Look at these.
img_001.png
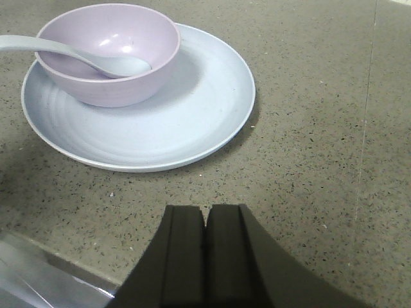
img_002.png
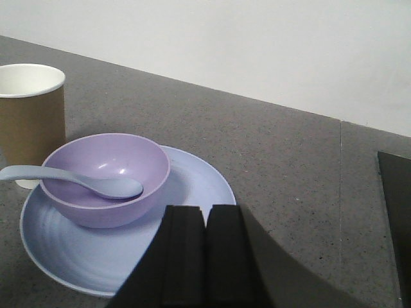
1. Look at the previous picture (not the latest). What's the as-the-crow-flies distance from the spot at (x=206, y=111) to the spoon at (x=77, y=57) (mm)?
Around 133 millimetres.
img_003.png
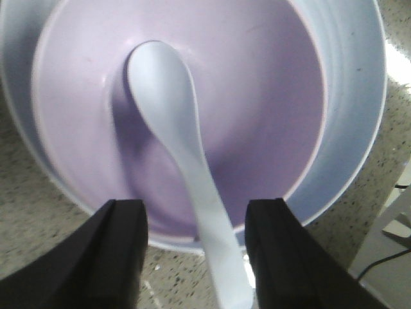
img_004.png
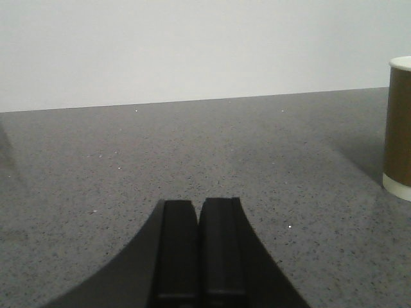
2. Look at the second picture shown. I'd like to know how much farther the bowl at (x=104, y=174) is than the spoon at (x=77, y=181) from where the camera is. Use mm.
Looks like 67 millimetres.
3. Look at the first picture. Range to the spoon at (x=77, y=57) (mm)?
The camera is 302 millimetres from the spoon at (x=77, y=57).
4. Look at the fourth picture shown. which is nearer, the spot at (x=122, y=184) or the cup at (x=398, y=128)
The cup at (x=398, y=128) is closer.
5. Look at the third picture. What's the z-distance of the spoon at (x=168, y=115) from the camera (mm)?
Approximately 190 millimetres.
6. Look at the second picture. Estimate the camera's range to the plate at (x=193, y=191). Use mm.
398 millimetres.
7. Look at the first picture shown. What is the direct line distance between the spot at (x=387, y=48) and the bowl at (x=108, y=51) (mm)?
The distance is about 376 millimetres.
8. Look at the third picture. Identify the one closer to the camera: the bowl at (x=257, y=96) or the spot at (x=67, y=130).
The spot at (x=67, y=130).
